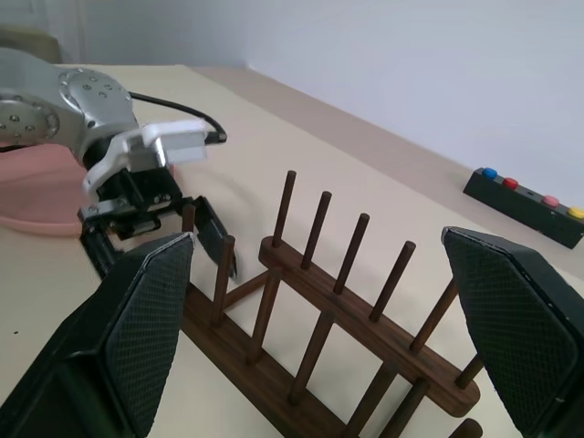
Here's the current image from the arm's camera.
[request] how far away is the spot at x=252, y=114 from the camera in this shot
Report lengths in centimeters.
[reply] 67.8 cm
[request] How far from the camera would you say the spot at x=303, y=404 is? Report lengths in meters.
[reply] 0.225 m
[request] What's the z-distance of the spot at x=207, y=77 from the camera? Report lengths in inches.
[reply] 32.5 in
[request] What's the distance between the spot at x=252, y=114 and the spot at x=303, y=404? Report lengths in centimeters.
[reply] 55.7 cm
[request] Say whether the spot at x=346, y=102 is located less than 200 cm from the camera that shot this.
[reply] yes
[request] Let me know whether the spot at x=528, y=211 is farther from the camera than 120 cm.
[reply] no
